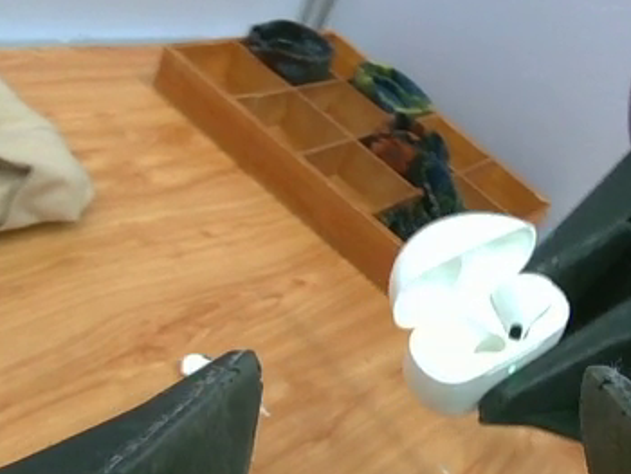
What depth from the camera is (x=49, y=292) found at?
0.487 metres

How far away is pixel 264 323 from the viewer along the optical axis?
21.12 inches

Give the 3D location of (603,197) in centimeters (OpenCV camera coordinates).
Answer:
(9.4, -1.3, 22.2)

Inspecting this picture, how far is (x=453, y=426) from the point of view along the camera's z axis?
0.524 meters

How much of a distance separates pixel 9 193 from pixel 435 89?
21.34 inches

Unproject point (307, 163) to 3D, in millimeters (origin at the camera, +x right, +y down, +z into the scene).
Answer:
(-5, -64, 632)

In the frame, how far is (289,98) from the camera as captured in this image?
28.46 inches

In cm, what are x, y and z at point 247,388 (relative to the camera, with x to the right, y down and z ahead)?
(-1.3, 3.1, 14.4)

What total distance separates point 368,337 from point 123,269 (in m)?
0.191

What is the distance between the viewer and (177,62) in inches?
27.12

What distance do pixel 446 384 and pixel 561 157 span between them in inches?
26.18

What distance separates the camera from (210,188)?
2.084 ft

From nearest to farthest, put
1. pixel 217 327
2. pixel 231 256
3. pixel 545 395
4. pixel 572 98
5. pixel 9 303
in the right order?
pixel 545 395, pixel 9 303, pixel 217 327, pixel 231 256, pixel 572 98

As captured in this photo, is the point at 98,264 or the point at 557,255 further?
the point at 98,264

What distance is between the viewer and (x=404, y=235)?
0.609 meters

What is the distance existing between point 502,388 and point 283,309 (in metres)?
0.385

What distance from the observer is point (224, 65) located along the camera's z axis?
29.59 inches

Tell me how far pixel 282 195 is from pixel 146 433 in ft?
1.834

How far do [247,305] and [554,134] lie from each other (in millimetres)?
430

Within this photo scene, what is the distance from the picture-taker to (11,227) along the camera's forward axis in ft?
1.614

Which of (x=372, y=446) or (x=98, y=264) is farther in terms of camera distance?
(x=98, y=264)

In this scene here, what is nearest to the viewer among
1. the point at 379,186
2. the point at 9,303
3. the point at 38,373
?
the point at 38,373

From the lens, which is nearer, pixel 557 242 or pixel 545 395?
pixel 545 395
